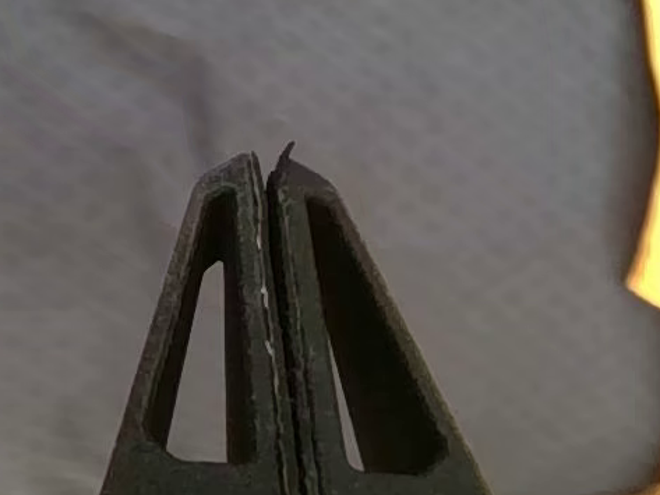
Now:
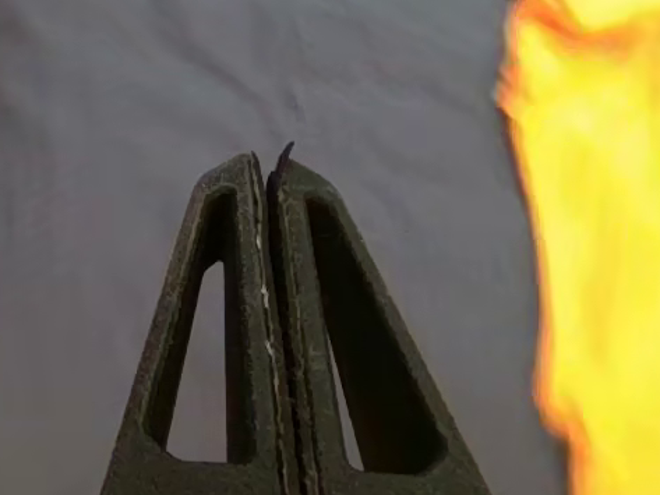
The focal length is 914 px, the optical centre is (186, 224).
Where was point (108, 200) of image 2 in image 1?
out of view
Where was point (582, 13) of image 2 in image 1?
out of view
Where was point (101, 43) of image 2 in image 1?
out of view
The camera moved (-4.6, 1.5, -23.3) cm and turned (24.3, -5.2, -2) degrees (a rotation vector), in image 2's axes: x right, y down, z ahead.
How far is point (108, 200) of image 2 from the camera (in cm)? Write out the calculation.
In image 1: out of view, so can't triangulate
Estimated depth ≈ 45.4 cm
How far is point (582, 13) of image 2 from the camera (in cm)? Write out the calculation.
In image 1: out of view, so can't triangulate
Estimated depth ≈ 55.5 cm
